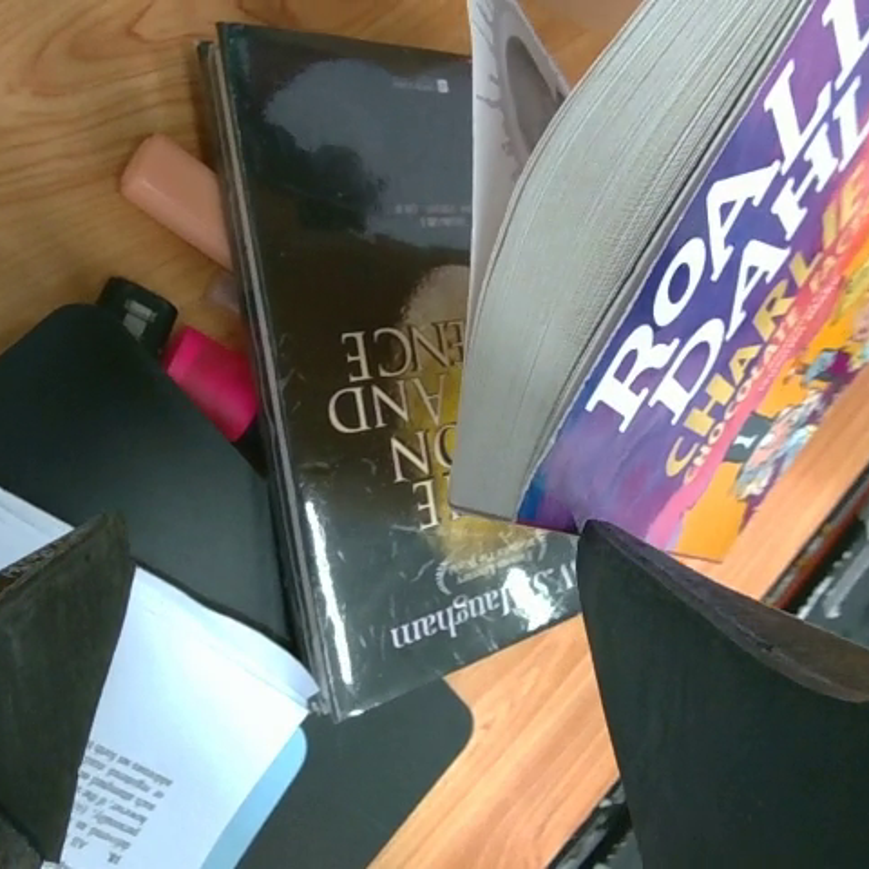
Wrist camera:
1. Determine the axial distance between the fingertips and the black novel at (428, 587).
4.8 cm
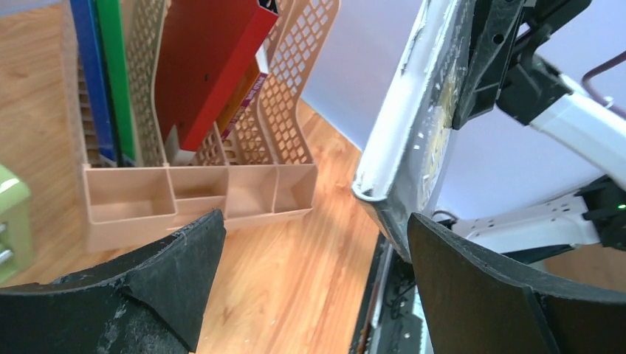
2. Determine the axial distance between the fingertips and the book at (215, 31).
24.0 cm
